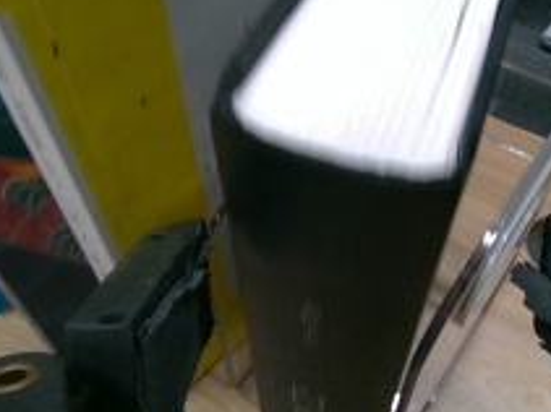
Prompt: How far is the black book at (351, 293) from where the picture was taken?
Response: Approximately 103 millimeters

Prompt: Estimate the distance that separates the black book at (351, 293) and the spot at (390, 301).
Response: Approximately 8 millimeters

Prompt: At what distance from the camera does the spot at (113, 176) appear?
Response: Approximately 164 millimeters

